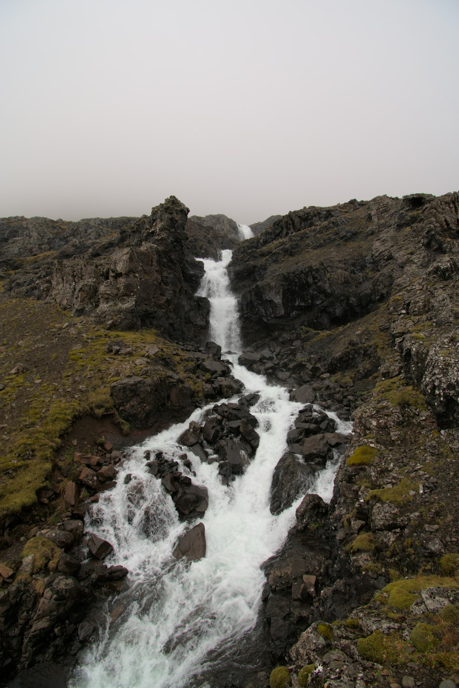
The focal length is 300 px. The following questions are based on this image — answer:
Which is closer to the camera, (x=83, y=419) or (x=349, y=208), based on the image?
(x=83, y=419)

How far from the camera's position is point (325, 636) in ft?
25.6

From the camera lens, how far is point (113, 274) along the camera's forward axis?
138 feet

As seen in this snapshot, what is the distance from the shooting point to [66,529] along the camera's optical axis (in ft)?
51.0

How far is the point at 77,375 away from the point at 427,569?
26.5 metres

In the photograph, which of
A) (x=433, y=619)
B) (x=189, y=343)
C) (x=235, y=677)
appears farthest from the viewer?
(x=189, y=343)

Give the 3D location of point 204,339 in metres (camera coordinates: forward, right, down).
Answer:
(51.91, -4.26, -0.84)

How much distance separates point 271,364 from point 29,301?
38.9 meters

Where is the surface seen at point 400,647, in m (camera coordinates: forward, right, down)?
(6.35, 3.62, 6.43)

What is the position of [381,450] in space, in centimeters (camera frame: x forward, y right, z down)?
(1423, 723, 505)

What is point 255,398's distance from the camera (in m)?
30.1

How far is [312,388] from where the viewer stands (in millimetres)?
32594

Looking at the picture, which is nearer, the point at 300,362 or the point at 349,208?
the point at 300,362

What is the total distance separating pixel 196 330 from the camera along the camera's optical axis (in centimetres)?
5150

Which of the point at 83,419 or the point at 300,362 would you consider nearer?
the point at 83,419

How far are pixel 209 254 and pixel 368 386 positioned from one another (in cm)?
5536

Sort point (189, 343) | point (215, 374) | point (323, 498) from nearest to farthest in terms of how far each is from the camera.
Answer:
point (323, 498), point (215, 374), point (189, 343)

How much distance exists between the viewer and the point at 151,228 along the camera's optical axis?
52688 millimetres

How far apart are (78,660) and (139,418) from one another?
14.4 meters

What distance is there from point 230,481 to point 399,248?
40179 mm

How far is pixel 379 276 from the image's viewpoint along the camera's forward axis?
140 ft

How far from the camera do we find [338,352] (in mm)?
37375

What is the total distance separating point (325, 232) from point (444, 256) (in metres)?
32.8
